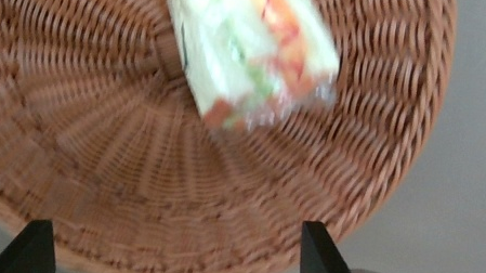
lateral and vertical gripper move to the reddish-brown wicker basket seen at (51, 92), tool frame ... 9.1 centimetres left, 3.4 centimetres up
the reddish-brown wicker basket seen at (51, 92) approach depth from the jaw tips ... 11.6 centimetres
